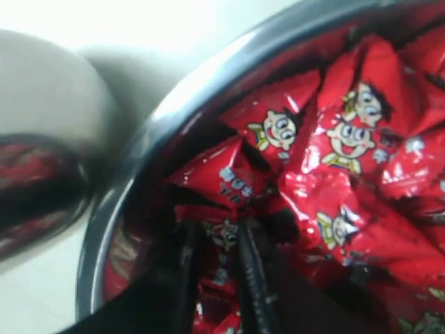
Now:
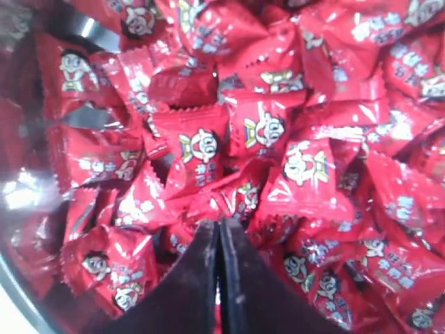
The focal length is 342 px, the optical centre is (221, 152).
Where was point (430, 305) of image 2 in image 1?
out of view
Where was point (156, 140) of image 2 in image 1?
hidden
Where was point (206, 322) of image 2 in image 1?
on the gripper
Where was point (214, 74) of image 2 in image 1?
hidden
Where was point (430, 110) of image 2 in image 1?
out of view
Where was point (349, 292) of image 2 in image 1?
out of view
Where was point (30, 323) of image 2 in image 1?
out of view
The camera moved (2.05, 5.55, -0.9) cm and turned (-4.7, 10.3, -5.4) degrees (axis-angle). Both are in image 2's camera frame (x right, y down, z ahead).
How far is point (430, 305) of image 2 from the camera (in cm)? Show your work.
Match in image 1: out of view, so can't triangulate
Depth ~ 13.6 cm
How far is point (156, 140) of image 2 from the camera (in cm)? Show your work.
Match in image 1: hidden, so can't triangulate
Depth ~ 13.9 cm
